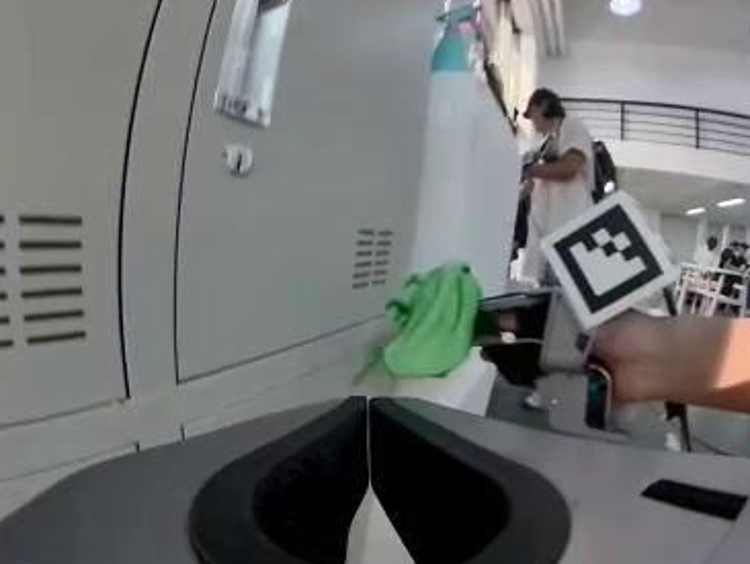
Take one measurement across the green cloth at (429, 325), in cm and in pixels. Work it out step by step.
Actual size: about 9.3 cm
Endpoints: (422, 376), (439, 266)
Size in pixels = sqrt((439 - 422)^2 + (376 - 266)^2) = 111 px
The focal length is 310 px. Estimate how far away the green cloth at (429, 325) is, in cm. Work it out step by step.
Depth = focal length * actual size / size in pixels = 310 * 9.3 / 111 = 26.0 cm
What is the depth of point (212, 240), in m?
0.18
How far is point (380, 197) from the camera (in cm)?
33.1
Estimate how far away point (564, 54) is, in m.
4.80
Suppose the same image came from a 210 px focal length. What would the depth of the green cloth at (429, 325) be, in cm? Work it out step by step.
Depth = focal length * actual size / size in pixels = 210 * 9.3 / 111 = 17.6 cm
